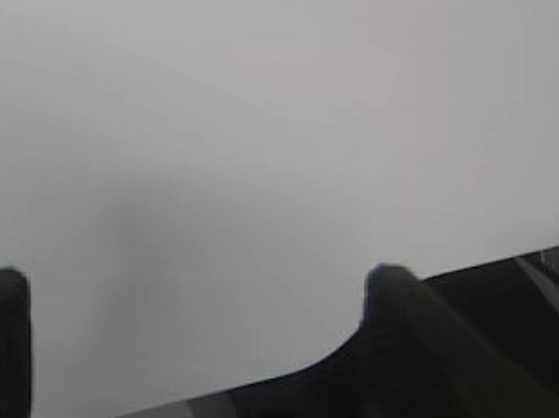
Find the depth of pixel (20, 0). 30.1cm
What's the range from the camera to pixel (329, 181)? 35.1cm
Checking: how far is pixel (54, 215) from my camera right now? 32.2cm
Pixel (413, 236) — depth? 36.8cm
camera to pixel (71, 209) distance pls 32.3cm
From pixel (20, 0), how far is pixel (166, 363)? 14.8cm
